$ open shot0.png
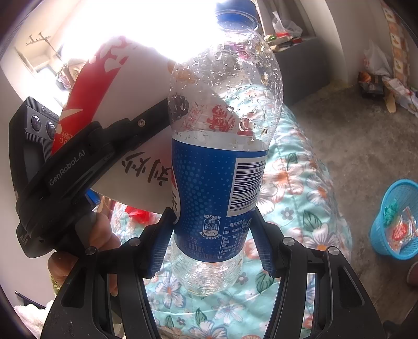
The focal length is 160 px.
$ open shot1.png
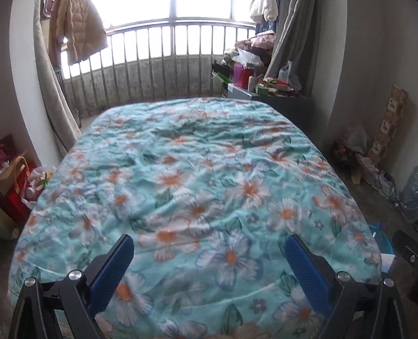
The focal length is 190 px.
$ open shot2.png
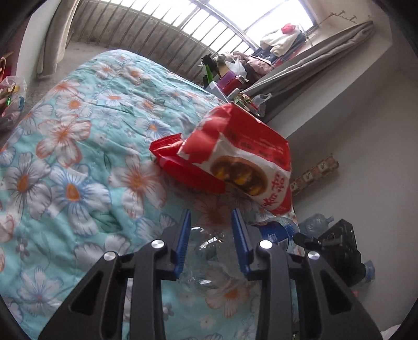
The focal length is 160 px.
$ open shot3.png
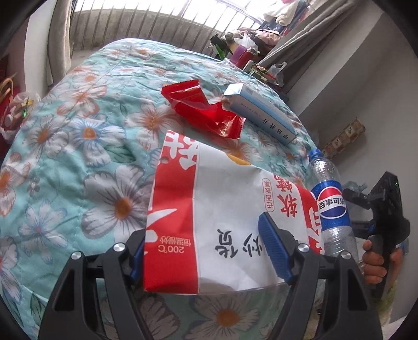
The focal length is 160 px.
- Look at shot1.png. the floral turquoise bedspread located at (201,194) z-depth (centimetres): 27
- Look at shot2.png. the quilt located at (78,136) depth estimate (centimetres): 13
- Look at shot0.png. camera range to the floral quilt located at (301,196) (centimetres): 21
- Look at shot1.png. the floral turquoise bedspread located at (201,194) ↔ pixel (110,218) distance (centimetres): 14
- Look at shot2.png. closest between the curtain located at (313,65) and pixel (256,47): curtain located at (313,65)
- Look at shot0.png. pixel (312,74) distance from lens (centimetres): 82
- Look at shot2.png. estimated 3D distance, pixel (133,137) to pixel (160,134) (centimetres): 5
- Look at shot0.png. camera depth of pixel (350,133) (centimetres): 64
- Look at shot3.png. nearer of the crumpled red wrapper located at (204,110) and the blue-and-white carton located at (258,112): crumpled red wrapper
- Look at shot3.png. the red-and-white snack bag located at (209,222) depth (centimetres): 10
